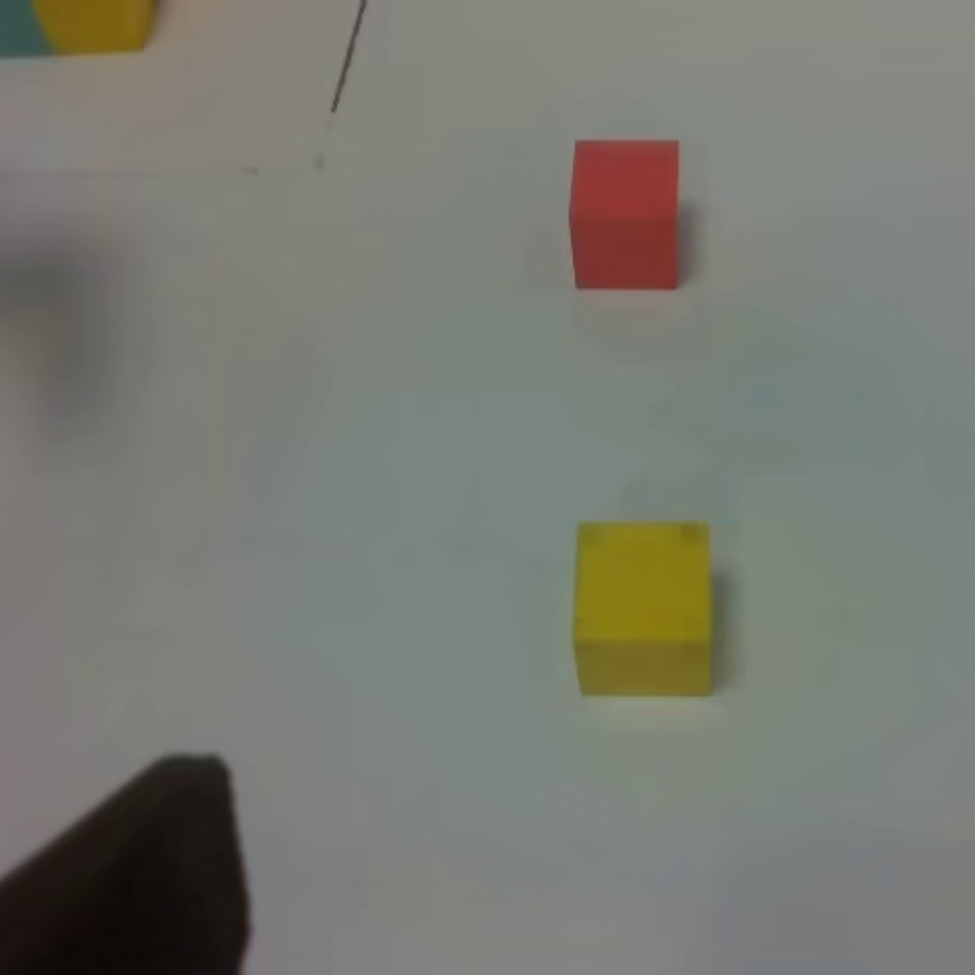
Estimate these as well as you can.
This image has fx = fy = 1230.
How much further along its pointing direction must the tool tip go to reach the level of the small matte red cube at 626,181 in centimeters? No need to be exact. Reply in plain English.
36 cm from the fingertips.

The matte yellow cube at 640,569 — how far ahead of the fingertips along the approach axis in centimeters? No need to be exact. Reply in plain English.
About 22 cm, forward only.

